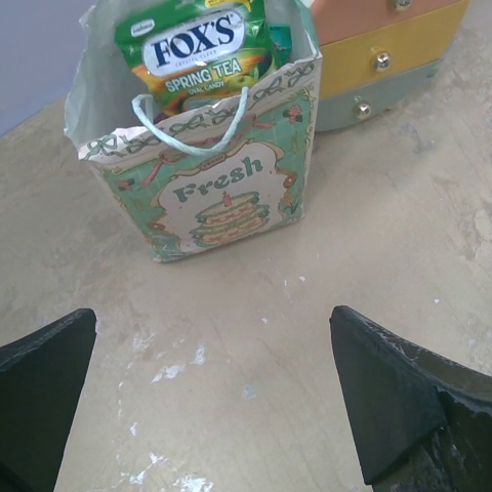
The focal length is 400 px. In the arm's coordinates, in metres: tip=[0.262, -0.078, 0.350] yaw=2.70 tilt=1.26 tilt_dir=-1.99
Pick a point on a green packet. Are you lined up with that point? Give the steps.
Green packet: pixel (195, 51)
Where the gripper would land if lowered straight down: (240, 394)
Error right in the image ≈ -0.032 m
Error up in the image ≈ 0.278 m
Image right, in the arm's axes = (cos(yaw), sin(yaw)) = (cos(2.70), sin(2.70)) = (-0.904, 0.427)
Image up, in the arm's axes = (-sin(yaw), cos(yaw)) = (-0.427, -0.904)
Move = error right × image right + error up × image up = -0.032 × (-0.904, 0.427) + 0.278 × (-0.427, -0.904) = (-0.090, -0.265) m
Goal = tip + move = (0.262, -0.078) + (-0.090, -0.265) = (0.172, -0.343) m
Length of the move = √((-0.090)² + (-0.265)²) = 0.280 m
Lined up (within 0.02 m)? 0.280 ≥ 0.02, so no
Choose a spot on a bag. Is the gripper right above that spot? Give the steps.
Bag: pixel (206, 178)
Where the gripper would land if lowered straight down: (240, 394)
Error right in the image ≈ -0.022 m
Error up in the image ≈ 0.166 m
Image right, in the arm's axes = (cos(yaw), sin(yaw)) = (cos(2.70), sin(2.70)) = (-0.904, 0.427)
Image up, in the arm's axes = (-sin(yaw), cos(yaw)) = (-0.427, -0.904)
Move = error right × image right + error up × image up = -0.022 × (-0.904, 0.427) + 0.166 × (-0.427, -0.904) = (-0.051, -0.159) m
Goal = tip + move = (0.262, -0.078) + (-0.051, -0.159) = (0.211, -0.237) m
Length of the move = √((-0.051)² + (-0.159)²) = 0.167 m
Lined up (within 0.02 m)? 0.167 ≥ 0.02, so no
